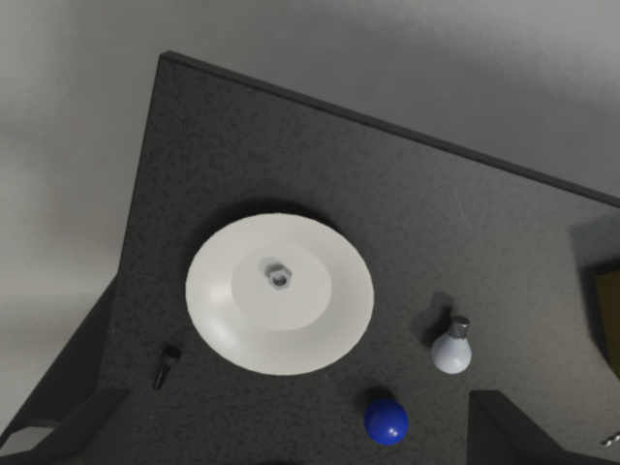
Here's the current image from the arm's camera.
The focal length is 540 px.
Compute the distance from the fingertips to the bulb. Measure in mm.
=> 328
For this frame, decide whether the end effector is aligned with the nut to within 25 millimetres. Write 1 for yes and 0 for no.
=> 0
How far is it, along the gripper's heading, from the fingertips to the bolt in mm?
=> 322
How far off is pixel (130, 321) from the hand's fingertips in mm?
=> 364
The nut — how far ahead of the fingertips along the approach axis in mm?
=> 303
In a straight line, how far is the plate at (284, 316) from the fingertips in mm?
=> 323
